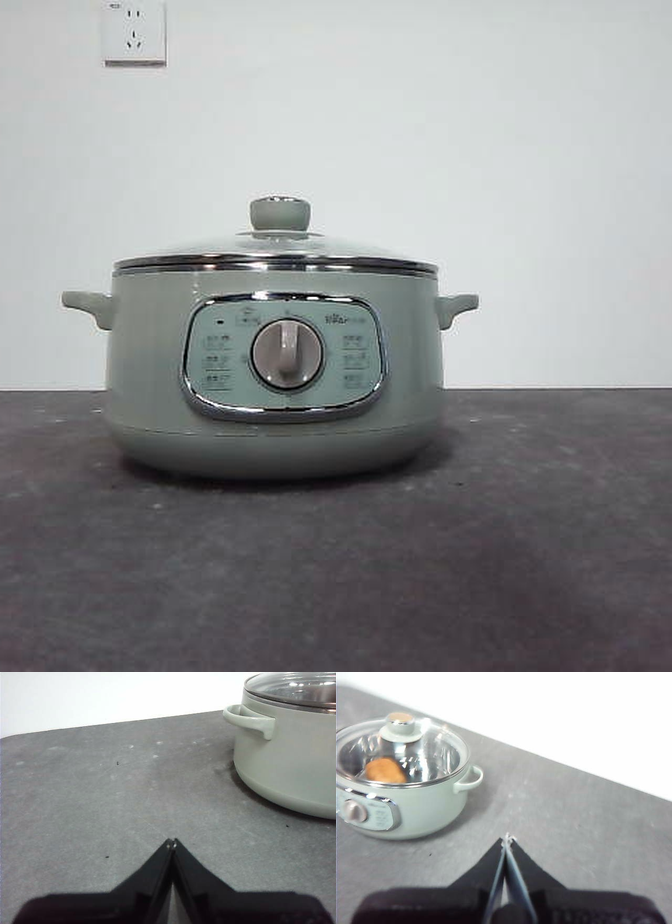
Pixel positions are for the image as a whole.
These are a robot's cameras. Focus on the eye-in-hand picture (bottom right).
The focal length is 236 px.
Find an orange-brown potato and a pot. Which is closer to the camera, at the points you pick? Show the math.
Orange-brown potato: pixel (385, 770), depth ≈ 42.2 cm
Pot: pixel (404, 802), depth ≈ 36.7 cm
Depths: 36.7 < 42.2
Closer: pot
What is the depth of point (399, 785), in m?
0.35
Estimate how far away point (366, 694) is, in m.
0.87
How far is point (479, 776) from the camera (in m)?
0.43
